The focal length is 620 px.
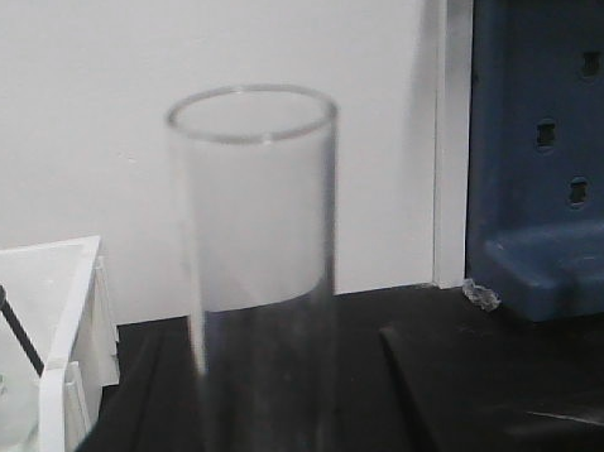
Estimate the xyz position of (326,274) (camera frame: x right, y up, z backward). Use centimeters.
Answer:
(0.4, -0.7, -9.3)

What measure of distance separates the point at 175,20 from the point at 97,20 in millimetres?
59

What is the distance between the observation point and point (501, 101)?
20.47 inches

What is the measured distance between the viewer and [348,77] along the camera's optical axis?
523 millimetres

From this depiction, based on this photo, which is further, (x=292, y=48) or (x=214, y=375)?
(x=292, y=48)

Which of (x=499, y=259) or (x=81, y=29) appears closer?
(x=81, y=29)

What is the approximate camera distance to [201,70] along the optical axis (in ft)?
1.64

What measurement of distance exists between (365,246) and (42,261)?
0.930 feet

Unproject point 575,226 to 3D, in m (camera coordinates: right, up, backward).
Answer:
(0.244, 0.000, -0.572)

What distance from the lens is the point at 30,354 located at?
14.76 inches

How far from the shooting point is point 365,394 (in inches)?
3.62

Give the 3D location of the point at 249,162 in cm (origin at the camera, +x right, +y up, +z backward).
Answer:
(-0.7, 0.9, -8.3)

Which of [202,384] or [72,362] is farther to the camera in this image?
[72,362]

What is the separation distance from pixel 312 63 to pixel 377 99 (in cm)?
6.5

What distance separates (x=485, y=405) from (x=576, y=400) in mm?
60

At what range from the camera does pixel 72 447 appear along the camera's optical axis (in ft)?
1.04

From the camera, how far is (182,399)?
9.0 centimetres

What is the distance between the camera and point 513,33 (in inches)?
19.66

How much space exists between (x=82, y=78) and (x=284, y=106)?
17.39 inches

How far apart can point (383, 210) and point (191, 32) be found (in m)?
0.23

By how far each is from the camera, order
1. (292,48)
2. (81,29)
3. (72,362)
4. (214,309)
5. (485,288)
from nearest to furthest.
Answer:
1. (214,309)
2. (72,362)
3. (81,29)
4. (292,48)
5. (485,288)

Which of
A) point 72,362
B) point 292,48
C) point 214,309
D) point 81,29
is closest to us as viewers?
point 214,309

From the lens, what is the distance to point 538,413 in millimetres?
428
